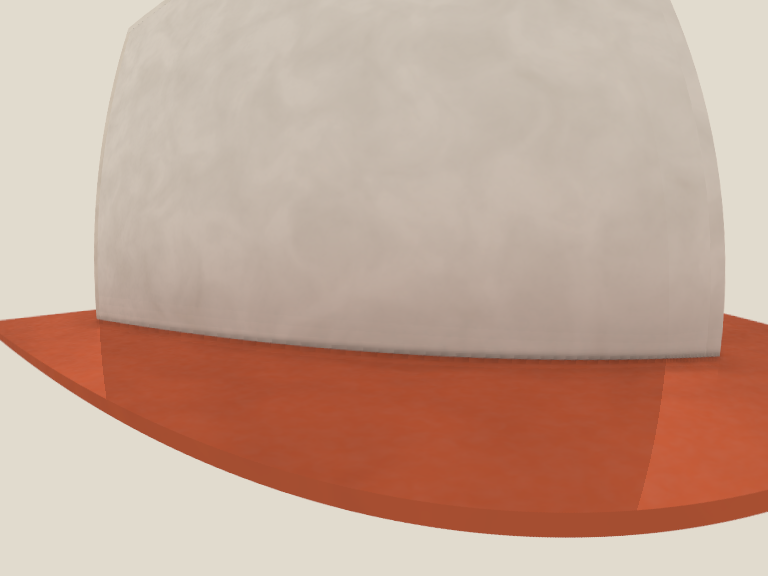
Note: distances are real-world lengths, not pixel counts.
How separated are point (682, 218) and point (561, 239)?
519mm

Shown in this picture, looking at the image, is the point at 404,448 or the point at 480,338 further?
the point at 480,338

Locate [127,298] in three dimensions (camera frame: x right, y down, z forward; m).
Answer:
(-1.819, 0.074, 2.133)

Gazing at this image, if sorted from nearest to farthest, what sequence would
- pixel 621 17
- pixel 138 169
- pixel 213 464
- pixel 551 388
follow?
pixel 213 464 → pixel 551 388 → pixel 621 17 → pixel 138 169

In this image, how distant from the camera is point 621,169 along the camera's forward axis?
1108 millimetres

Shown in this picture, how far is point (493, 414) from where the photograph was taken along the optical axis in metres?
0.795

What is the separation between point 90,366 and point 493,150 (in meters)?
1.780

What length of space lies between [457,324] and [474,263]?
24.1cm

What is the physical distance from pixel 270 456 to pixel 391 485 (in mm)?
240

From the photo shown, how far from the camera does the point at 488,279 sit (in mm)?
1315

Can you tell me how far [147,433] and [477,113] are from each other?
4.998ft

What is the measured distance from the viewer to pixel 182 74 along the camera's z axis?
1.871m

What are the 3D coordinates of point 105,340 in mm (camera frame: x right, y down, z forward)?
(-1516, 286, 1559)

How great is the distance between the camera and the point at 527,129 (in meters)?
1.223

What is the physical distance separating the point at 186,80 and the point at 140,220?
38.60 inches

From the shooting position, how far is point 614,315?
3.784 ft

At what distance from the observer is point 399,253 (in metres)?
1.430

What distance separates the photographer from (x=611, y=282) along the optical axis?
1152 millimetres

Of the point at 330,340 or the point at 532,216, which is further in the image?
the point at 330,340

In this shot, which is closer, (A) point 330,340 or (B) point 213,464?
(B) point 213,464

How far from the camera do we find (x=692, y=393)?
0.722 m

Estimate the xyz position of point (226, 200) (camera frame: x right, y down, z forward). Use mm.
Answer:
(-820, -456, 1735)

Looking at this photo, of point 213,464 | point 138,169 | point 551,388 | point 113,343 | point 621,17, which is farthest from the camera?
point 138,169
